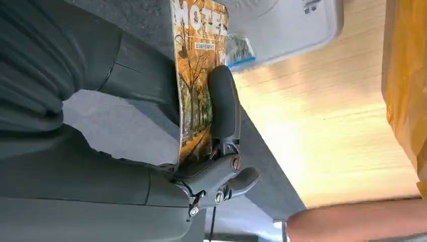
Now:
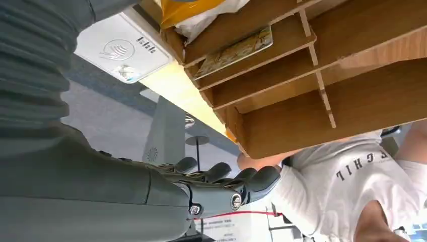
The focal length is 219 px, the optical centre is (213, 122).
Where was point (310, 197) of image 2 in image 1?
out of view
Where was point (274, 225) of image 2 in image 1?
out of view
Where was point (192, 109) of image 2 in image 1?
[277, 141]
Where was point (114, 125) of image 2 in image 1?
[139, 144]
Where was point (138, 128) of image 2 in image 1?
[162, 151]
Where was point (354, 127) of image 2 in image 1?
out of view
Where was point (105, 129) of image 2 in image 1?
[130, 145]
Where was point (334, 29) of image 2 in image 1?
out of view
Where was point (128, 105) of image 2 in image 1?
[160, 126]
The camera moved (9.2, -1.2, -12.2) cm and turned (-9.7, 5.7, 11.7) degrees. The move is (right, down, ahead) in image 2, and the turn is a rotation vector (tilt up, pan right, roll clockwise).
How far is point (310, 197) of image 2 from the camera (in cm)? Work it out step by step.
Same point in image 1: out of view, so can't triangulate
Depth ≈ 68.5 cm
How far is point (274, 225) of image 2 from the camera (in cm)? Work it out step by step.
Same point in image 1: out of view, so can't triangulate
Depth ≈ 564.3 cm
